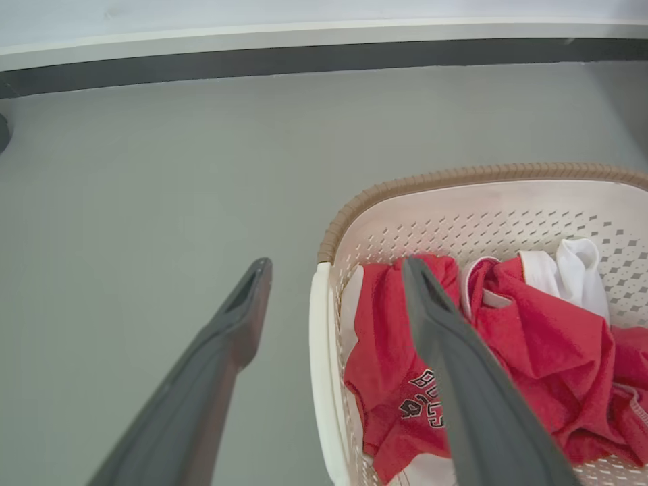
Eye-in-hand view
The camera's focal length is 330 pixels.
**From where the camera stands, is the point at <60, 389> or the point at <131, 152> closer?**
the point at <60, 389>

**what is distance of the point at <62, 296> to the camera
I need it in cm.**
approx. 35.6 cm

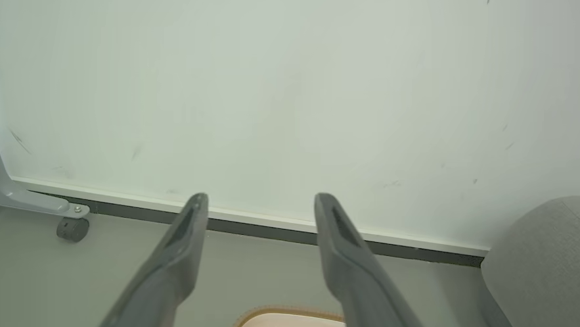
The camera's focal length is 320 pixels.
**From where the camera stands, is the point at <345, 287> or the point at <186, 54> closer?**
the point at <345, 287>

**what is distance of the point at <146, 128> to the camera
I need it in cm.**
approx. 65.7 cm

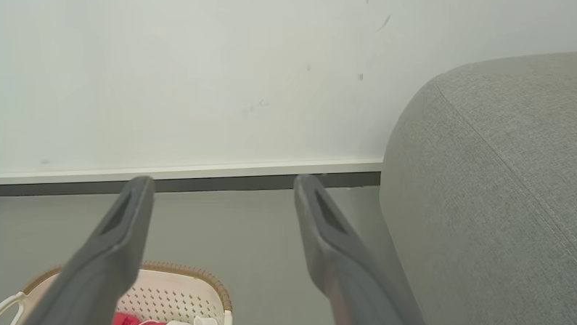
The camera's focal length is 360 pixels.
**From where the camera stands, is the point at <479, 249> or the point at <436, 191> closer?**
the point at <479, 249>

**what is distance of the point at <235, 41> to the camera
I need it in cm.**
approx. 60.8 cm

